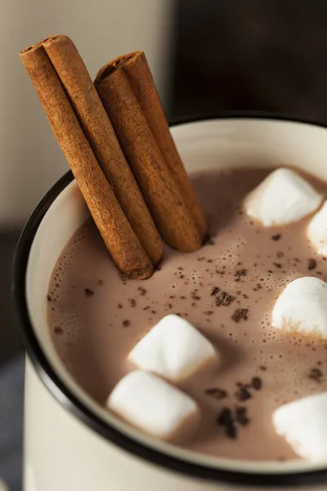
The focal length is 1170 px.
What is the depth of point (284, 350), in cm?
23.3
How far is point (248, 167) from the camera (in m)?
0.28
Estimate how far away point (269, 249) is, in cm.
25.9
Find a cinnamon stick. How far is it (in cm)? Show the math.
Pixel: (87, 166)
Edges: (29, 47), (139, 277)
Apparent span = sqrt((139 - 29)**2 + (277 - 47)**2) = 255 px
Real span ~ 5.3 cm
Distance = focal length * real span / apparent span = 1170 * 5.3 / 255 = 24.3 cm
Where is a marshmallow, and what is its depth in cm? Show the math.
Pixel: (154, 406)
Edges: (114, 387), (196, 425)
Apparent span = sqrt((196 - 114)**2 + (425 - 387)**2) = 90 px
Real span ~ 1.7 cm
Distance = focal length * real span / apparent span = 1170 * 1.7 / 90 = 22.1 cm
